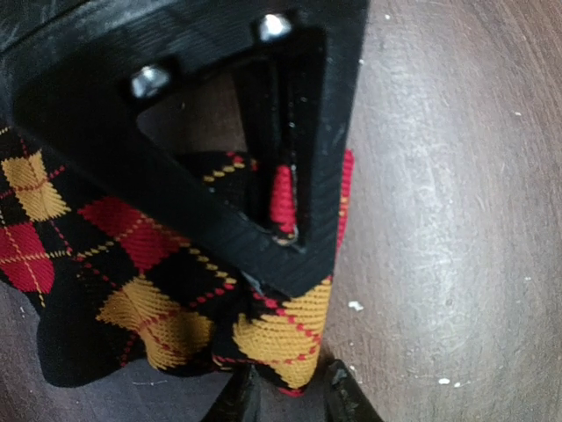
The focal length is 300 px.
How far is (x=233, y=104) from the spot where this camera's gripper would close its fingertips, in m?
0.095

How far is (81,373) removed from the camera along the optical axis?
8.0 cm

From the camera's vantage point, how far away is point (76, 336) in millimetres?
82

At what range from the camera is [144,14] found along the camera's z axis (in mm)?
28

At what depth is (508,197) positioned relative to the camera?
0.089 meters

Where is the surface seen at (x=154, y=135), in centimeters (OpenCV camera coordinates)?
(-4.8, -3.0, 9.7)

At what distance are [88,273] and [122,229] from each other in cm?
2.4

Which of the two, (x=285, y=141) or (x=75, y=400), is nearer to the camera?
(x=285, y=141)

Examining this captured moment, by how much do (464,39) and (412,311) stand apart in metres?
0.107

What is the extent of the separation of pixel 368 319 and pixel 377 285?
0.012 metres

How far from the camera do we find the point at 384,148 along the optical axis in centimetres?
9.2

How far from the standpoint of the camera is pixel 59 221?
3.55 inches

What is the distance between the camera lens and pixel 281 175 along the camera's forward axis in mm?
73

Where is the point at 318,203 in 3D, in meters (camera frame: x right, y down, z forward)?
(0.007, -0.004, 0.066)

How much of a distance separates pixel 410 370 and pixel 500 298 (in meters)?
0.044

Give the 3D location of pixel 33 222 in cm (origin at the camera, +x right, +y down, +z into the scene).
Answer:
(-11.2, 0.1, 9.7)

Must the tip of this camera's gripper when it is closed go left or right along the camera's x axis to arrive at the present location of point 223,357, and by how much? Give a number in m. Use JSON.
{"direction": "left", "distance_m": 0.021}

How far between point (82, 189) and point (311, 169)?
8.3 cm

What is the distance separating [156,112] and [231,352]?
0.086 m

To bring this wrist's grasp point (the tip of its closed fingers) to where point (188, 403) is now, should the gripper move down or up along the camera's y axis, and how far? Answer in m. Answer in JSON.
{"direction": "down", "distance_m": 0.021}

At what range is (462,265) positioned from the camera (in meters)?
0.091

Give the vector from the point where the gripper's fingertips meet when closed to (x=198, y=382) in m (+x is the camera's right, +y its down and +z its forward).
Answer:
(-0.035, 0.009, 0.005)

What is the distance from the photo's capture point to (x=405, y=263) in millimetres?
92
